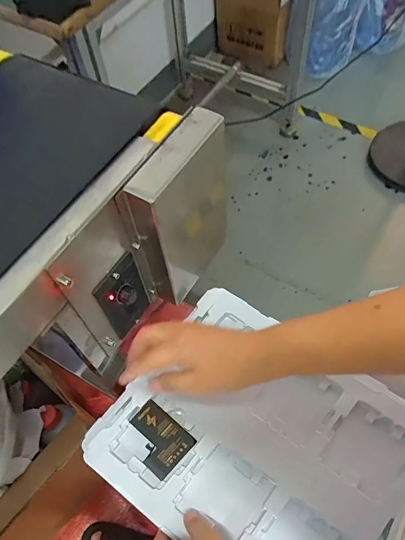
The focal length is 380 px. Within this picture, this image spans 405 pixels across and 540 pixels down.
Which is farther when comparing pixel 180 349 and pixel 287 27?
pixel 287 27

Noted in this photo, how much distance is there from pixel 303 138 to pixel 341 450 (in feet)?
4.571

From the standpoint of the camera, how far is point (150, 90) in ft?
5.836

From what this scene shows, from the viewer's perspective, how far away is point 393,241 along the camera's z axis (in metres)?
1.326

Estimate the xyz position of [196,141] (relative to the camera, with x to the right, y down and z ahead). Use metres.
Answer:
(-0.003, -0.104, 0.401)

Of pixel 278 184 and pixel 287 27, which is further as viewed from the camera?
pixel 287 27

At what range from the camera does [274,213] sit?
140.4cm

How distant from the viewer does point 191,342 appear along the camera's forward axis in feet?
1.115

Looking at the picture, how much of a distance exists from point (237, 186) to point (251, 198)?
0.067 metres

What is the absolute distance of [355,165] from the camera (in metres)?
1.473

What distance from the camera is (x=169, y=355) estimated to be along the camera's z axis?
0.338 meters

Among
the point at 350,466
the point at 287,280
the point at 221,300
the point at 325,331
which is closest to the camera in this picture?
the point at 325,331

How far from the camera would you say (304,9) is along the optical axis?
1.590 meters

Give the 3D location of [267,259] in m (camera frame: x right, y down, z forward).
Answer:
(0.223, -0.002, 1.322)

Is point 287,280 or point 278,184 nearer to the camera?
point 287,280

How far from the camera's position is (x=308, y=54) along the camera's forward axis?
174.8 centimetres

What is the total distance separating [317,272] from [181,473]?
1025 millimetres

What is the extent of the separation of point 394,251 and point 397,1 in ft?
3.332

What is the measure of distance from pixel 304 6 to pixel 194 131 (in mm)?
1419

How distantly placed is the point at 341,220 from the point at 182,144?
1.117 metres

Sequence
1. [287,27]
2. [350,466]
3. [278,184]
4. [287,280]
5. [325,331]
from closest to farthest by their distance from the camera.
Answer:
[325,331]
[350,466]
[287,280]
[278,184]
[287,27]

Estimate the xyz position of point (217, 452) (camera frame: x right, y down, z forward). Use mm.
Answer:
(19, 216, 402)

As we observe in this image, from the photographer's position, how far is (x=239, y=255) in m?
1.298
